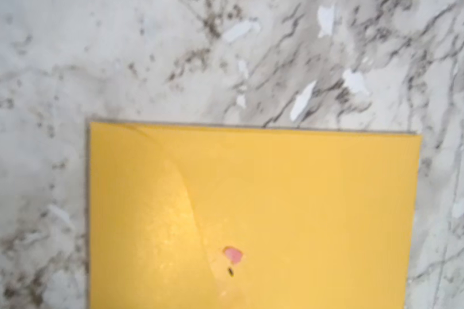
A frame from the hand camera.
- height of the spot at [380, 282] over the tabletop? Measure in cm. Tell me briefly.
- Relative to the tabletop, the height of the spot at [380, 282] is 0.0 cm.
